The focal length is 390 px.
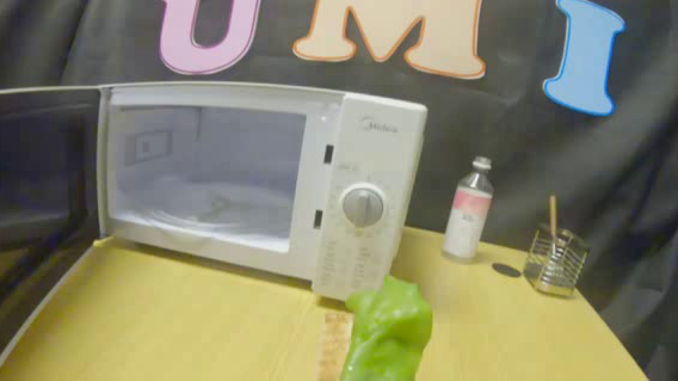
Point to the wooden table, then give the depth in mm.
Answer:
(155, 361), 263 mm

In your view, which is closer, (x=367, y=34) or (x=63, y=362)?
(x=63, y=362)

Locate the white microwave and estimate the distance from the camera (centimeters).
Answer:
[263, 180], 57.3 centimeters

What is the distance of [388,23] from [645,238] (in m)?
0.750

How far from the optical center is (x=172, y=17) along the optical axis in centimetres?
73.6

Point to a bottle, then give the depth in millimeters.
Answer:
(468,207), 575 millimeters

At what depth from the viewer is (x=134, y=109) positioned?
1.439ft

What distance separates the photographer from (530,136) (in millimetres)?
672

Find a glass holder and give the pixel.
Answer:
[556, 259]

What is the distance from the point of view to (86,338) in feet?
0.893

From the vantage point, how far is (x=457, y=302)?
457 millimetres

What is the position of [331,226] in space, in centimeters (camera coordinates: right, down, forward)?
(-0.8, 4.1, 38.7)

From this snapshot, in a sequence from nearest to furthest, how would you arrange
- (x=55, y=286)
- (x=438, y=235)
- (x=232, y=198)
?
(x=55, y=286) → (x=232, y=198) → (x=438, y=235)

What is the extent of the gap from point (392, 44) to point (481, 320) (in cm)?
55.2

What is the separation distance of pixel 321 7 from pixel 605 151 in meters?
0.632

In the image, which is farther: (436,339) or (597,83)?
(597,83)

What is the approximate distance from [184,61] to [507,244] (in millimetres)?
806

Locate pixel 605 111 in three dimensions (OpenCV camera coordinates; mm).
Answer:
(526, -224, 631)

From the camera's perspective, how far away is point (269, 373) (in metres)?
0.275

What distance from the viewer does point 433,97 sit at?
673 millimetres

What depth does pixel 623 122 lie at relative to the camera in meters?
0.623
